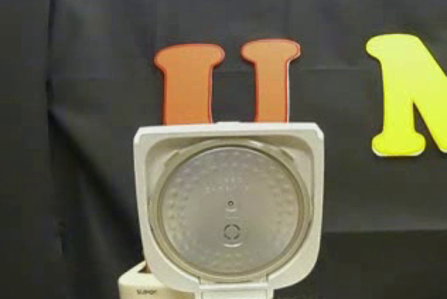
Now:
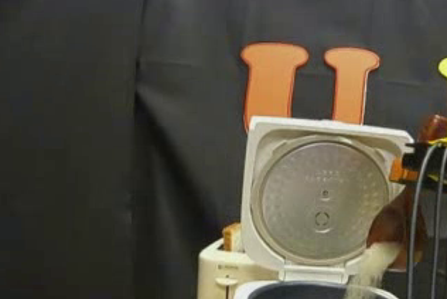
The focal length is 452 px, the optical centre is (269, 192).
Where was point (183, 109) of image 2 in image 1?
[99, 125]
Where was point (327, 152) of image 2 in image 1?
[226, 157]
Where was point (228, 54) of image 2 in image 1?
[141, 62]
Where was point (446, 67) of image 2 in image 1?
[374, 47]
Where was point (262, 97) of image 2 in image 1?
[180, 102]
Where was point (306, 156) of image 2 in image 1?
[202, 165]
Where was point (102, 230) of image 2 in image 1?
[35, 258]
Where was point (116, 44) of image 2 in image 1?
[25, 65]
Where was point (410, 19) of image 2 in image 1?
[331, 1]
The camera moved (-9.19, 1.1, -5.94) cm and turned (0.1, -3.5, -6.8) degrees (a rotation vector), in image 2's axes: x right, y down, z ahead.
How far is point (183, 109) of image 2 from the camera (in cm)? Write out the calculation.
Match in image 1: (99, 125)
Lens distortion: too large to triangulate
Depth ≈ 102.3 cm
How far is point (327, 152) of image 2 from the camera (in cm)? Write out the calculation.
Match in image 1: (226, 157)
Lens distortion: too large to triangulate
Depth ≈ 59.7 cm
